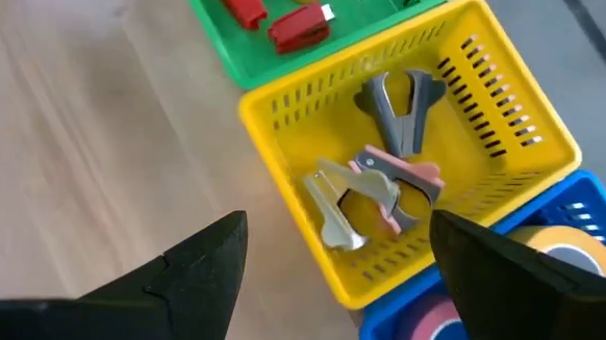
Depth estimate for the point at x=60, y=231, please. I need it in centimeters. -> Depth: 19.6 cm.
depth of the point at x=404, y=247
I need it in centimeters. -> Somewhere near 18.0 cm.
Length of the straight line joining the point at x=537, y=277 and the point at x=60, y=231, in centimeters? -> Around 22.7 cm.
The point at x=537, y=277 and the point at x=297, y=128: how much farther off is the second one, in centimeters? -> Roughly 15.3 cm farther from the camera.
